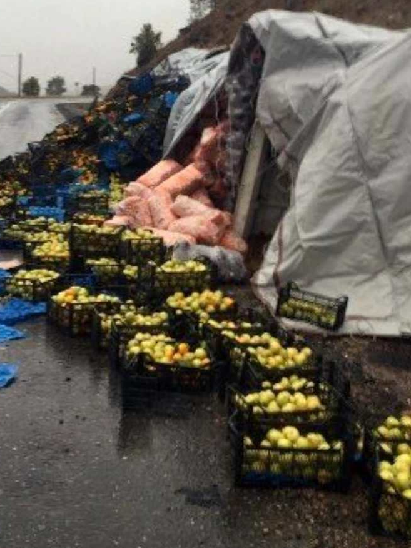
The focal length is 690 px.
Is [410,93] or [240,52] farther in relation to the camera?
[240,52]

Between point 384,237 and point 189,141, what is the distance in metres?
7.40

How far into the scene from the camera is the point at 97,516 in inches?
190

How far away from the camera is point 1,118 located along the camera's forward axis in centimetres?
3999

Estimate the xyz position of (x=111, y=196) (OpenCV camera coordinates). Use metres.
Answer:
(-2.02, -1.66, 14.81)

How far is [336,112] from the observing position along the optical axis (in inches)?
375

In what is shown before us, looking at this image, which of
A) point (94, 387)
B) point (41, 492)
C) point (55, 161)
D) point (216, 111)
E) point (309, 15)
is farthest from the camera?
point (55, 161)

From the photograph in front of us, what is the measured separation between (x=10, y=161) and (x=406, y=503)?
16673 millimetres

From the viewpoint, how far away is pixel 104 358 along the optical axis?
25.5 ft

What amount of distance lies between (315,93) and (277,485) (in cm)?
670

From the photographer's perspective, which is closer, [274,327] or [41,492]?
[41,492]

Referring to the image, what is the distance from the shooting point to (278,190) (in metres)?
11.8

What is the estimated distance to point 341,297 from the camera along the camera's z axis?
8652 mm

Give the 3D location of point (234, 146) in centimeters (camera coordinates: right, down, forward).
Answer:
(53, -230, 1235)

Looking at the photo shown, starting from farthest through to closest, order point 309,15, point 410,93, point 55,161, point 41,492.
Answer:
point 55,161, point 309,15, point 410,93, point 41,492

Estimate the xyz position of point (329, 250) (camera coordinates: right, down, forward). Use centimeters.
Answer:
(162, -31, 901)

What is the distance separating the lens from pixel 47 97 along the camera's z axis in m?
78.5

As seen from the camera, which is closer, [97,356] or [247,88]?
[97,356]

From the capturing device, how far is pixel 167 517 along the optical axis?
4860 mm

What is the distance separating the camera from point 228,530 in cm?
472

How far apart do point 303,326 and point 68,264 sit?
3823mm

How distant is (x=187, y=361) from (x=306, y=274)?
9.14 feet

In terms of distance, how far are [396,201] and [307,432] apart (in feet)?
14.2
